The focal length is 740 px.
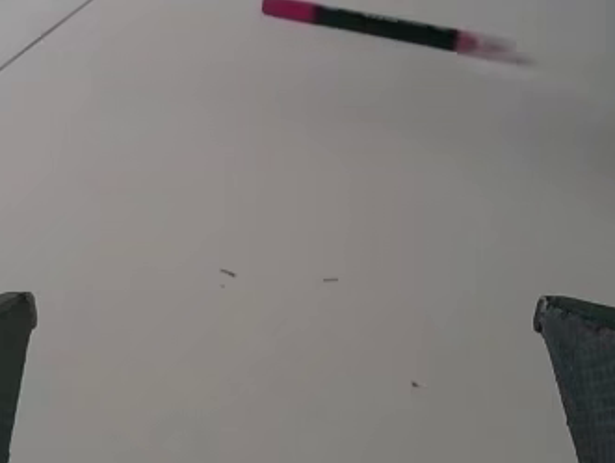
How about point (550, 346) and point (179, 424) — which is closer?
point (550, 346)

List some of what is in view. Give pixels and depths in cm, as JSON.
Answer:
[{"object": "marker", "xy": [379, 23], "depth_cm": 41.6}]

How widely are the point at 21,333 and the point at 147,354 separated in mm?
128

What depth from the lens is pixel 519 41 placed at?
0.42m

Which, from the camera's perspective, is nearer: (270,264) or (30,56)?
(270,264)

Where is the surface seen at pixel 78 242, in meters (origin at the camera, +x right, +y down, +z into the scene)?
(-0.081, 0.004, 0.252)

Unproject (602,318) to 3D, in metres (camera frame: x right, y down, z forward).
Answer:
(0.033, 0.010, 0.088)

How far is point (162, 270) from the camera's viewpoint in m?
0.25

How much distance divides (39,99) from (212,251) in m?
0.13

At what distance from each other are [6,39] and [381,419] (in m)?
0.28

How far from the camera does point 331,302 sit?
24.5 centimetres

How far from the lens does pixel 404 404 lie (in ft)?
0.71

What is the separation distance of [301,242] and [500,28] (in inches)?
9.19

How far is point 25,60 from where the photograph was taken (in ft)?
1.14

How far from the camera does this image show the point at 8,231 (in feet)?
0.83

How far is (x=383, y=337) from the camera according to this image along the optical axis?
0.777 ft

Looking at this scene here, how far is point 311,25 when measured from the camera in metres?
0.41

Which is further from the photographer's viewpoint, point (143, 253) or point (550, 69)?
point (550, 69)
